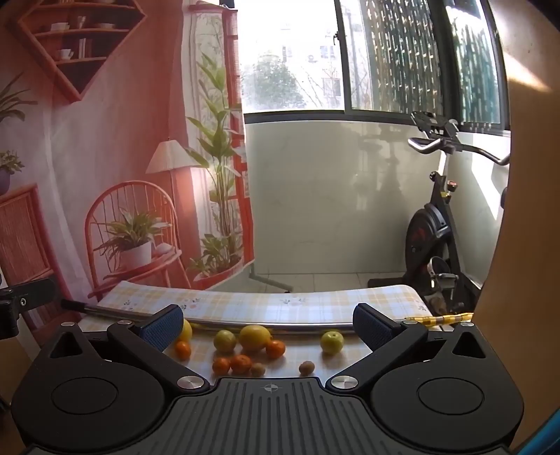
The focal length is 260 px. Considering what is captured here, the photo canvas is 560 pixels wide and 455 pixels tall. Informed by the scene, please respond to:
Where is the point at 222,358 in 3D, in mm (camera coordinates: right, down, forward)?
(-88, 210, 449)

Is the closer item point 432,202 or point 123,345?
point 123,345

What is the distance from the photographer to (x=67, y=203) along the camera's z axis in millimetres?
648

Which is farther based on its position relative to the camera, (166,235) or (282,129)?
(282,129)

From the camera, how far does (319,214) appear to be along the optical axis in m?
1.543

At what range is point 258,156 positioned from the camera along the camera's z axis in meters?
1.442

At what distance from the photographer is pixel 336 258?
64.68 inches

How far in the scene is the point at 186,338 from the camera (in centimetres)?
50.7

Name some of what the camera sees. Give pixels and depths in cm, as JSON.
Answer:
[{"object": "long metal rod", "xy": [266, 327], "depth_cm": 53.5}, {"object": "desk", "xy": [280, 308], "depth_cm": 63.6}, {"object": "green apple", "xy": [333, 342], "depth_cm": 46.2}]

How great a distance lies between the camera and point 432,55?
1152 millimetres

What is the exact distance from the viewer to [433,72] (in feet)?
3.975

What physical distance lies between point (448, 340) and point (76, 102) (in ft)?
3.235

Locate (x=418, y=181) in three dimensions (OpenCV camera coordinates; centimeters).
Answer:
(92.4, -39.2, 140.1)

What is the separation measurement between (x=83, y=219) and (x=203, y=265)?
623 millimetres

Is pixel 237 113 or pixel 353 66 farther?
pixel 353 66

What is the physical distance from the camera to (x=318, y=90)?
1366mm

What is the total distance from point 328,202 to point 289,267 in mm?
486

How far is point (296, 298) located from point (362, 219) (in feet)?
3.411
